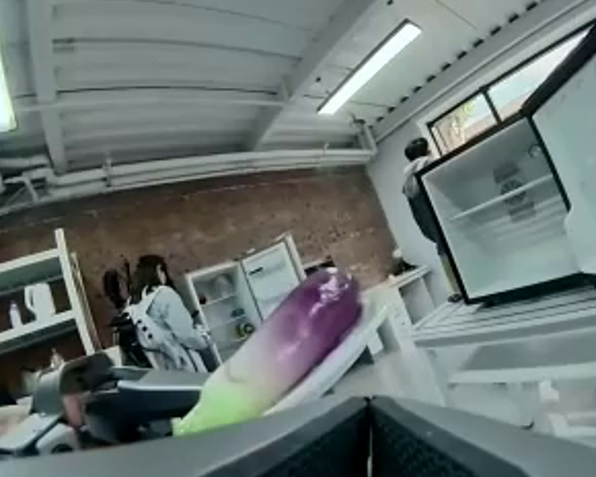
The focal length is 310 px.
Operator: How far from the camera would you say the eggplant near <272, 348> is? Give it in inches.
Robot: Maybe 7.0 in.
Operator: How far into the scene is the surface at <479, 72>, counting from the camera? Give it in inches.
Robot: About 117.0 in.
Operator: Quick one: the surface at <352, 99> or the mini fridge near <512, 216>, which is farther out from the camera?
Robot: The surface at <352, 99> is deeper.
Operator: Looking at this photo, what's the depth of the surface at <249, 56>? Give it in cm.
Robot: 241.9 cm.
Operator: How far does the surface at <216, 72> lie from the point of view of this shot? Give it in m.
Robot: It's 2.484 m away.
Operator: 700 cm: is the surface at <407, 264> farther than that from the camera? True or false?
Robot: False
